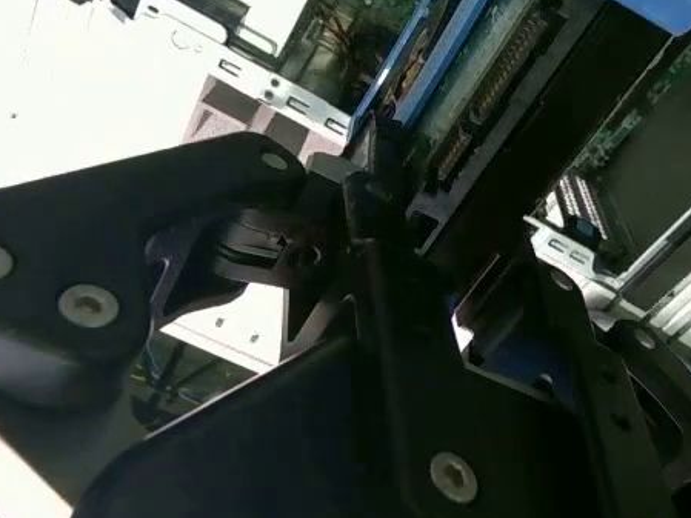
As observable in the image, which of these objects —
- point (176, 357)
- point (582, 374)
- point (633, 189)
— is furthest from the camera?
point (176, 357)

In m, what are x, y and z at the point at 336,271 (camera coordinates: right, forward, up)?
(-0.001, 0.104, -0.002)

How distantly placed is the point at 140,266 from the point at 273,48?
0.833ft

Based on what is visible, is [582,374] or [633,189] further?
[633,189]

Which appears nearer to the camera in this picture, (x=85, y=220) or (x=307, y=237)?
(x=85, y=220)

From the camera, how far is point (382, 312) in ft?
0.27

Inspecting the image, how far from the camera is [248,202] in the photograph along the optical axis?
0.11 m

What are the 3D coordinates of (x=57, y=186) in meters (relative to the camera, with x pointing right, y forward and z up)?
(-0.038, 0.084, 0.010)

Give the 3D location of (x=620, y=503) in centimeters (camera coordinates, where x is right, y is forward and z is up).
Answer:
(3.2, 7.1, -2.9)

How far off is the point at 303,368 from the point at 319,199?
4.8 cm

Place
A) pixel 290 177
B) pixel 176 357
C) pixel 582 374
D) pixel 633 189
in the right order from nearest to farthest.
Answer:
pixel 582 374, pixel 290 177, pixel 633 189, pixel 176 357

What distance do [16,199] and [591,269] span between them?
1.048 feet

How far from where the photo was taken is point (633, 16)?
0.10 m

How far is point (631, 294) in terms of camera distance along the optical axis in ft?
1.15

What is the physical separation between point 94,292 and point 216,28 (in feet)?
0.83

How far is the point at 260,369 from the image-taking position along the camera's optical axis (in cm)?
69.3

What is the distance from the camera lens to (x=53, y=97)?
52.7 cm

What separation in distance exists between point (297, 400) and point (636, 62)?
0.08 metres

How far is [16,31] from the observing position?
49.5 centimetres

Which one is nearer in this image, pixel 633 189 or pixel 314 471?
pixel 314 471

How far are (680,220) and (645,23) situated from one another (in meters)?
0.27

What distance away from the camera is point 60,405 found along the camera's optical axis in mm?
70

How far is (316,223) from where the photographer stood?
11.9 centimetres
